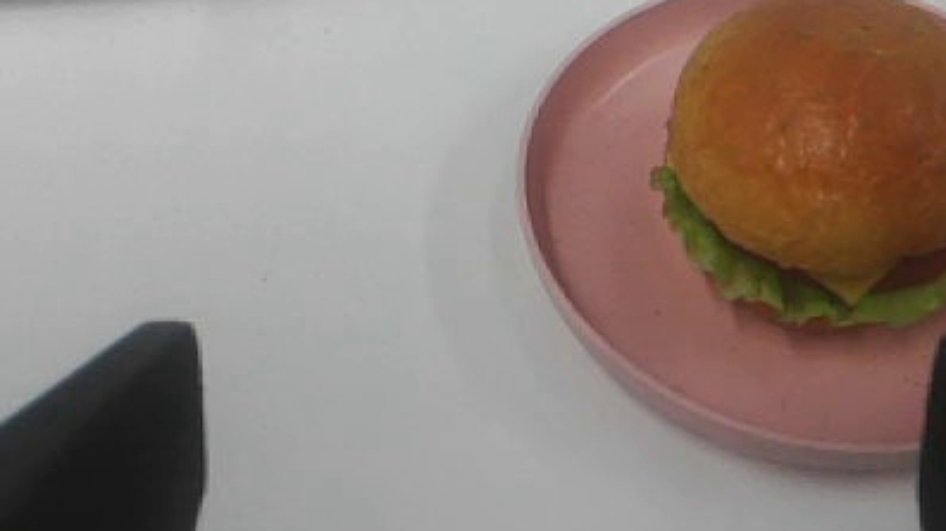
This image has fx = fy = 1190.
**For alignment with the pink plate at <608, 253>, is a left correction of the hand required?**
no

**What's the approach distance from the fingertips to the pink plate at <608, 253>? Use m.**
0.258 m

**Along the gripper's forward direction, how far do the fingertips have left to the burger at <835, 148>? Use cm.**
19.2 cm

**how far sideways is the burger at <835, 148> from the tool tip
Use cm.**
right 7.4 cm

